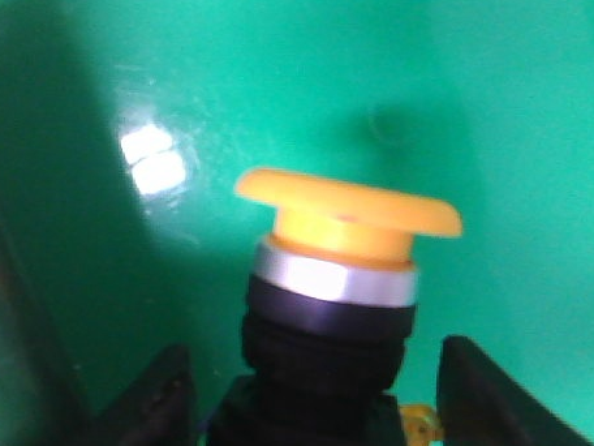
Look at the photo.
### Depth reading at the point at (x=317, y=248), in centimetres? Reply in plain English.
The point at (x=317, y=248) is at a depth of 10.4 cm.

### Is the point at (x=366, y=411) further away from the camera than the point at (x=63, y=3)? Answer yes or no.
no

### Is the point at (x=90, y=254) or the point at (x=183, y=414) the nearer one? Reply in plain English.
From the camera's viewpoint, the closer of the point at (x=90, y=254) and the point at (x=183, y=414) is the point at (x=183, y=414).

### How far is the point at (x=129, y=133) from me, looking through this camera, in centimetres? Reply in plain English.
The camera sees the point at (x=129, y=133) at a depth of 15.9 cm.

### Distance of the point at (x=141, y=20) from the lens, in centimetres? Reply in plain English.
The point at (x=141, y=20) has a depth from the camera of 15.5 cm.

